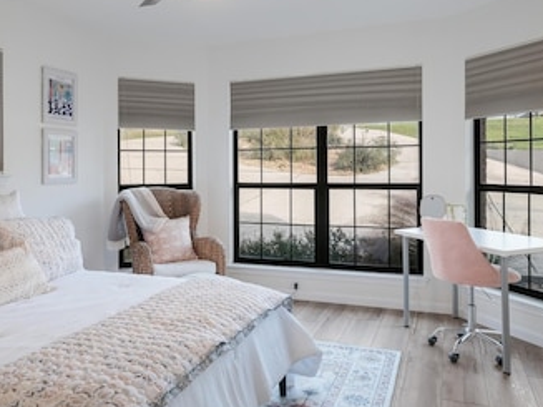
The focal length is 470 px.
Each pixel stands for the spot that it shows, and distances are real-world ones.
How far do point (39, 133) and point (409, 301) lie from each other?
131 inches

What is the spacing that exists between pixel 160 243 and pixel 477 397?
249 centimetres

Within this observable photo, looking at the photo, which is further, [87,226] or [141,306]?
[87,226]

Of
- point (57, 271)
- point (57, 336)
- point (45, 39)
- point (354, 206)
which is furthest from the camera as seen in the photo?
point (354, 206)

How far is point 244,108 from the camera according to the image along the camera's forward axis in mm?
4594

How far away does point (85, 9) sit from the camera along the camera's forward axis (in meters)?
3.52

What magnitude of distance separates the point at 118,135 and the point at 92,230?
0.95m

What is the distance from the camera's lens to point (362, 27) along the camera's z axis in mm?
4123

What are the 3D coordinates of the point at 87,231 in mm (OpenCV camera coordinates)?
(-1641, 241, 4141)

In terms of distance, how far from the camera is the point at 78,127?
3.98m

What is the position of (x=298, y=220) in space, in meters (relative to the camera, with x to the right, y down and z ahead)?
(0.26, 0.15, 4.67)

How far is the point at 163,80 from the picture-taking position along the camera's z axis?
4.51 meters

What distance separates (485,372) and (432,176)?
167 cm

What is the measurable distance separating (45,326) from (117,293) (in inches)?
21.0

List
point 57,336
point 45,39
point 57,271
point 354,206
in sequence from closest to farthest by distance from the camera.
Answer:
1. point 57,336
2. point 57,271
3. point 45,39
4. point 354,206

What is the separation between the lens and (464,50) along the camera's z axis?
3781 millimetres

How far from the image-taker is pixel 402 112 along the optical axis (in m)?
4.09

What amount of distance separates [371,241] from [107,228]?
246 centimetres

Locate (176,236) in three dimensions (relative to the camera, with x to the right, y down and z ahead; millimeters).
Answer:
(-806, 271, 3972)

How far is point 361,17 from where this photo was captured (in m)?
3.83

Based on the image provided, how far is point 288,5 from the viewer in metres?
3.52

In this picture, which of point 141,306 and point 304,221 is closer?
point 141,306

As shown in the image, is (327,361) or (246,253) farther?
(246,253)
